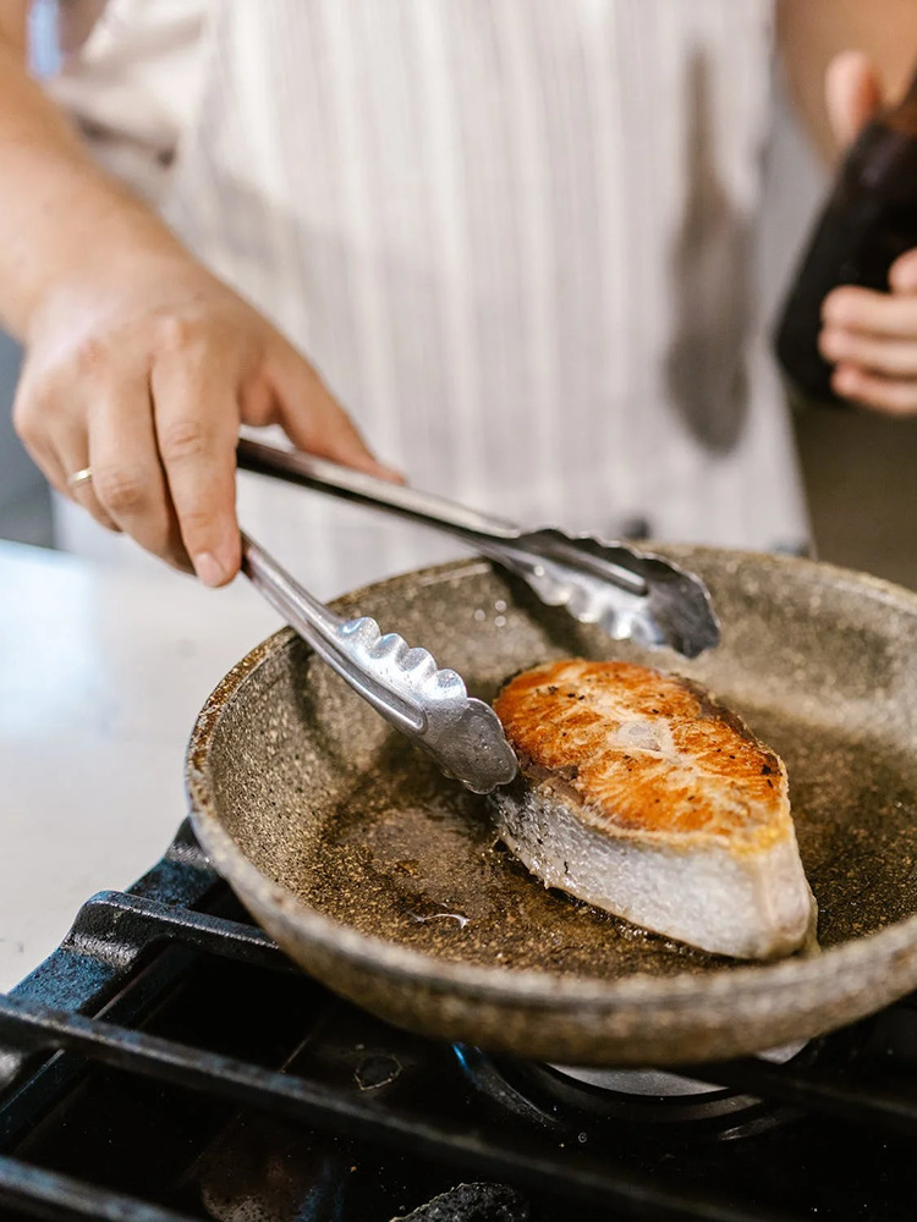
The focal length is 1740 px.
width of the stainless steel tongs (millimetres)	95
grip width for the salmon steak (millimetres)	75
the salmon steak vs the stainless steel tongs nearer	salmon steak
